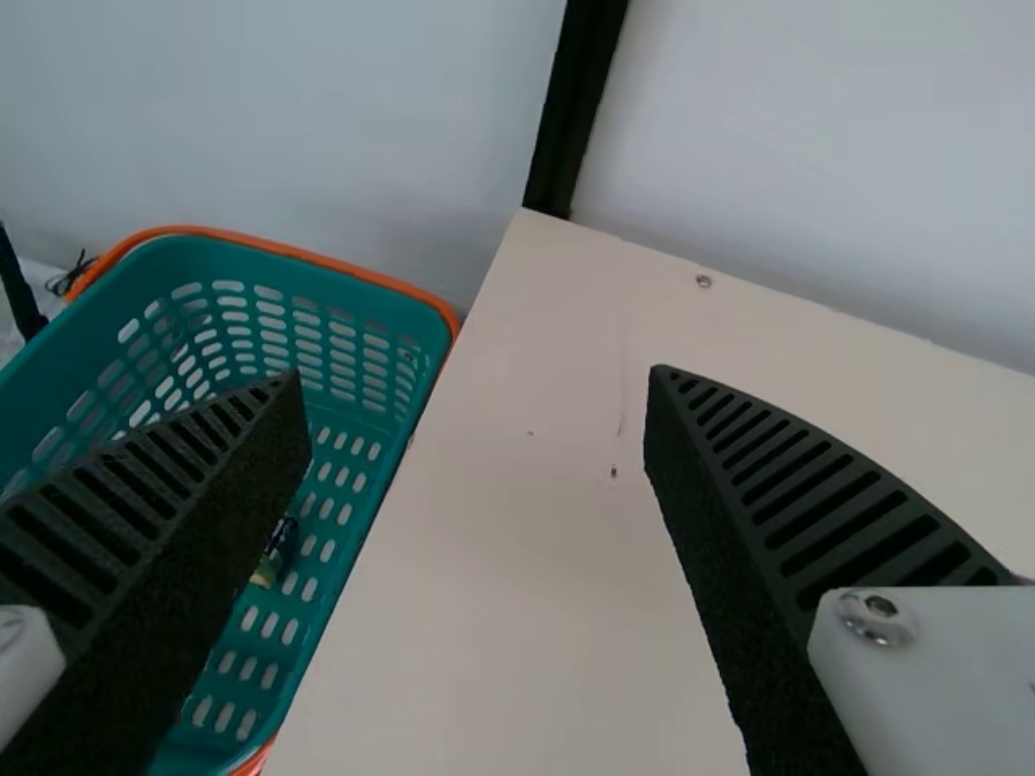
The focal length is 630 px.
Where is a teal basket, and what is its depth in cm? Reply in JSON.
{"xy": [196, 316], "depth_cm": 55.4}
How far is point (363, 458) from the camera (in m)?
0.630
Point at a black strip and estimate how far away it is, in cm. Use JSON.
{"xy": [591, 28], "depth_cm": 42.5}
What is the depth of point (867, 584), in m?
0.077
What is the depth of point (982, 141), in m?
0.455
